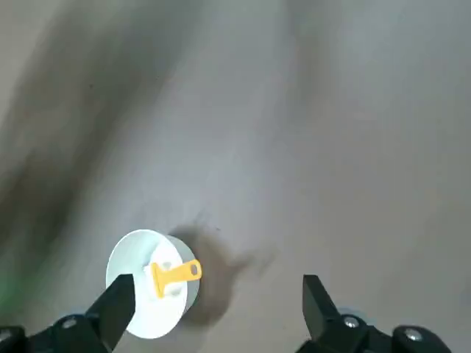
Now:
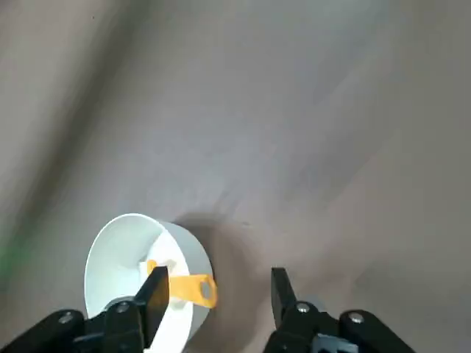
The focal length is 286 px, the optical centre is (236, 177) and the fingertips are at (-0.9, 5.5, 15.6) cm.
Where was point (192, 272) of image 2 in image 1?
[185, 261]
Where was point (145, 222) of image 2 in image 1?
[149, 234]
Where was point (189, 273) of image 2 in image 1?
[183, 262]
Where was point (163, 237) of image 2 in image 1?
[161, 245]
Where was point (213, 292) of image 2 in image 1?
[199, 268]
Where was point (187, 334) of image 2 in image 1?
[182, 311]
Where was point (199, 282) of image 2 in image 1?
[190, 265]
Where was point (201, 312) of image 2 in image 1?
[192, 289]
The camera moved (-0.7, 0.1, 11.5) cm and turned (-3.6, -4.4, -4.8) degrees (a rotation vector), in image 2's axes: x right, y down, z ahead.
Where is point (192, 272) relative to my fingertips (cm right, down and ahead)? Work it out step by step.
Match in image 1: (185, 261)
Lens distortion: small
With the camera's turn undone = (185, 261) rotated by (3.6, 4.4, 4.8) degrees = (202, 237)
Disparity in y = 237 − 272 = -35 px
Pixels from centre = 237 − 177 = 60 px
Depth = (focal length × move down − pixels from centre × move ahead) ÷ disparity = (286 × 0.1 − 60 × 11.5) ÷ (-35) = (28.6 − 690) ÷ (-35) = -661.4 ÷ (-35) = 18.9 cm
Right of the camera = (x − centre x) × depth ÷ focal length = (192 − 236) × 18.9 ÷ 286 = -2.9 cm
Down from the camera = (y − centre y) × depth ÷ focal length = (272 − 177) × 18.9 ÷ 286 = 6.3 cm
From the fingertips = (right, down, depth) − fingertips = (-2.9, 6.3, 18.9) − (-0.9, 5.5, 15.6) = (-2.0, 0.8, 3.3) cm
If I closed now, would that point be between the fingertips? no
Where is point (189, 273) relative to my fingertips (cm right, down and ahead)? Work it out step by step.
Match in image 1: (183, 262)
Lens distortion: small
With the camera's turn undone = (183, 262) rotated by (3.6, 4.4, 4.8) degrees = (200, 238)
Disparity in y = 238 − 273 = -35 px
Pixels from centre = 238 − 177 = 61 px
Depth = (focal length × move down − pixels from centre × move ahead) ÷ disparity = (286 × 0.1 − 61 × 11.5) ÷ (-35) = (28.6 − 701.5) ÷ (-35) = -672.9 ÷ (-35) = 19.2 cm
Right of the camera = (x − centre x) × depth ÷ focal length = (189 − 236) × 19.2 ÷ 286 = -3.2 cm
Down from the camera = (y − centre y) × depth ÷ focal length = (273 − 177) × 19.2 ÷ 286 = 6.4 cm
From the fingertips = (right, down, depth) − fingertips = (-3.2, 6.4, 19.2) − (-0.9, 5.5, 15.6) = (-2.3, 0.9, 3.6) cm
If I closed now, would that point be between the fingertips? no
